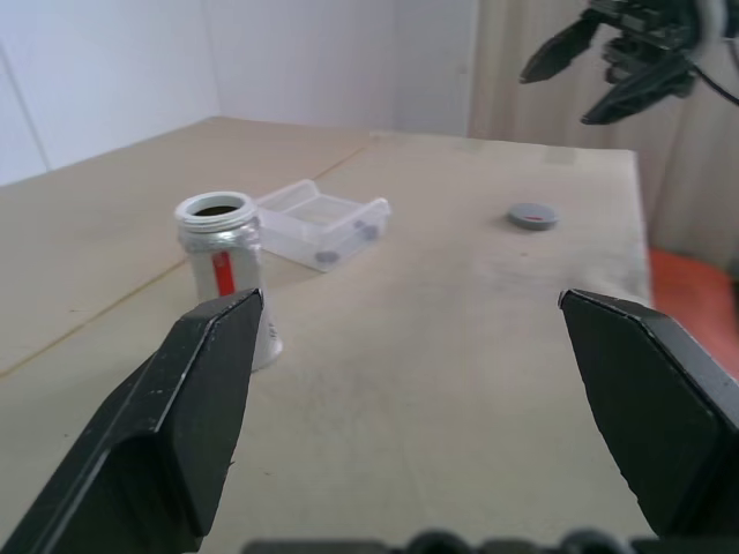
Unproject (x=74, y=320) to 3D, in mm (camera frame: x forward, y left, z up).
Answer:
(333, 222, -33)

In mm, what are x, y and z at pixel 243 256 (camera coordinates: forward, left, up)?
(265, 75, 12)

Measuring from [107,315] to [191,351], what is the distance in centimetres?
32.0

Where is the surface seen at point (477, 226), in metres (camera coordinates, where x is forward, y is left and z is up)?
(0.461, -0.107, 0.051)

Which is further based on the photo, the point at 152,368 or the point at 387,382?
the point at 387,382

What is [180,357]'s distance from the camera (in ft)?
0.224

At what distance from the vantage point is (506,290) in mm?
362

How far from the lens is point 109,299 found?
35.6 centimetres

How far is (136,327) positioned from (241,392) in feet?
0.923

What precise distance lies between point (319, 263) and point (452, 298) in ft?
0.387

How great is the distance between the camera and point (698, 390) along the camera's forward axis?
0.063 metres

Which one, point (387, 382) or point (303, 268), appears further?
point (303, 268)

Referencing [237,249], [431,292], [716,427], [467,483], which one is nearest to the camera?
[716,427]

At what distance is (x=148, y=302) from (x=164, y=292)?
1.6cm

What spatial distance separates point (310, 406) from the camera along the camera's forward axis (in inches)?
10.32

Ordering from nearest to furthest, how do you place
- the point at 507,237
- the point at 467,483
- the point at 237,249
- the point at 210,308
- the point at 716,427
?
the point at 716,427 < the point at 210,308 < the point at 467,483 < the point at 237,249 < the point at 507,237

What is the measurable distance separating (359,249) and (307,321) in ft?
0.377

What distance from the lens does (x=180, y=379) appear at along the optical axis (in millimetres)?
64

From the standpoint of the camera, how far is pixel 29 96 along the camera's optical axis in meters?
0.635

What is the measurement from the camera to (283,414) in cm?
25.7

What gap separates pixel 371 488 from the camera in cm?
21.6

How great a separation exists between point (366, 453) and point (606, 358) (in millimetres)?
174

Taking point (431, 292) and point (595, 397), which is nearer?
point (595, 397)
